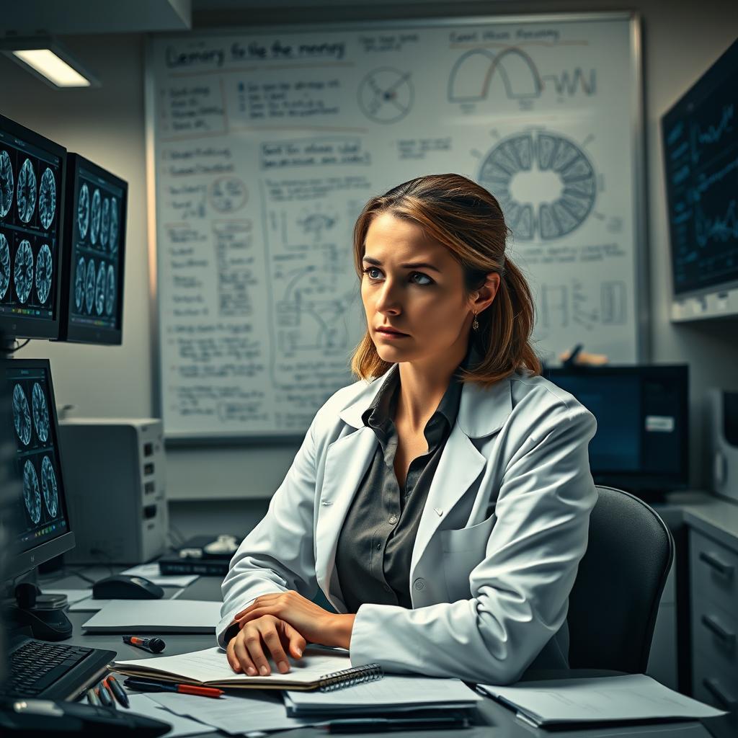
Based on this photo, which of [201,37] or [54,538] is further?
[201,37]

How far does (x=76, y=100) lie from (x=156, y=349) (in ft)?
3.24

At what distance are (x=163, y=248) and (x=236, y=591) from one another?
1.89m

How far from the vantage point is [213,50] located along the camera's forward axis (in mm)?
2920

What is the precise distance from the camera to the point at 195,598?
1.67 meters

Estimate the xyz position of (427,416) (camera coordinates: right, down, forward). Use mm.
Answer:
(109, 89, 1483)

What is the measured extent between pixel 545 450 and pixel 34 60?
185cm

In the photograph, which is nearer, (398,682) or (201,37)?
(398,682)

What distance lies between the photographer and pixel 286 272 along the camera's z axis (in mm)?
2934

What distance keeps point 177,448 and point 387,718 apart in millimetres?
2141

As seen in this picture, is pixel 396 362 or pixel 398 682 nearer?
pixel 398 682

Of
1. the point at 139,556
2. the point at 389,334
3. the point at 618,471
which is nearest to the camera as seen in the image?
the point at 389,334

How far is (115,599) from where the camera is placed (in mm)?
1621

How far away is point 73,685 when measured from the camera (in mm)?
1018

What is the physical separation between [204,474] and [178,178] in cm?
111

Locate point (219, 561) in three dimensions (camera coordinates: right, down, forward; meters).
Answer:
(-0.36, 0.46, 1.91)

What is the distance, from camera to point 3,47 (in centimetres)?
212

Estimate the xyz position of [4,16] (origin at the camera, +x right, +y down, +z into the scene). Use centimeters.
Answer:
(-102, -99, 221)

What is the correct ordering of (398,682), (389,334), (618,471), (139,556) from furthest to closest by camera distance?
1. (618,471)
2. (139,556)
3. (389,334)
4. (398,682)

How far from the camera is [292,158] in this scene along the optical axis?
292 cm

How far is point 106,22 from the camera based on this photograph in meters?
2.41

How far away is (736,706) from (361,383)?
1.45 meters

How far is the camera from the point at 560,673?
1134mm
